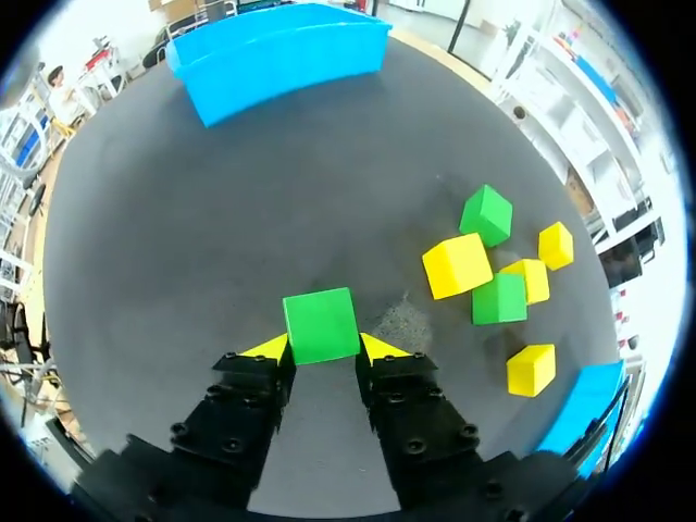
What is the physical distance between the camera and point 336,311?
0.102 m

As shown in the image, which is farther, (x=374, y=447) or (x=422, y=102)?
(x=422, y=102)

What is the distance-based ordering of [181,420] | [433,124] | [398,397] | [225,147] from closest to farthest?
[398,397], [181,420], [225,147], [433,124]

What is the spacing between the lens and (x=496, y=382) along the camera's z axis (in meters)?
0.114

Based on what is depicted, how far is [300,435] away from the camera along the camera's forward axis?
102mm

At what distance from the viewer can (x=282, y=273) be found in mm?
130

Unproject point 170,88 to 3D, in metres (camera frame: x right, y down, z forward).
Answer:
(-0.225, -0.227, 0.190)

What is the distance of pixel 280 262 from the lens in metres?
0.132

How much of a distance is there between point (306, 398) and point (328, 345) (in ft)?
0.144

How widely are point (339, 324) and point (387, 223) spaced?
0.246 feet

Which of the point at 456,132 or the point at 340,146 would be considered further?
the point at 456,132

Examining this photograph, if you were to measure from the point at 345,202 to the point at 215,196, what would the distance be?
9.0 centimetres

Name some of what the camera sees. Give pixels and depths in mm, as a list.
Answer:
- green plastic cube [322, 324]: 100 mm

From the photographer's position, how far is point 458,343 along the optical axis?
0.123m

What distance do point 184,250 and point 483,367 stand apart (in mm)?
216

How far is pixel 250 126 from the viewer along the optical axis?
16.5 centimetres

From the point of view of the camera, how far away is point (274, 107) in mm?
175

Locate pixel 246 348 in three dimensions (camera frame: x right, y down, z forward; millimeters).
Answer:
(-50, 54, 115)
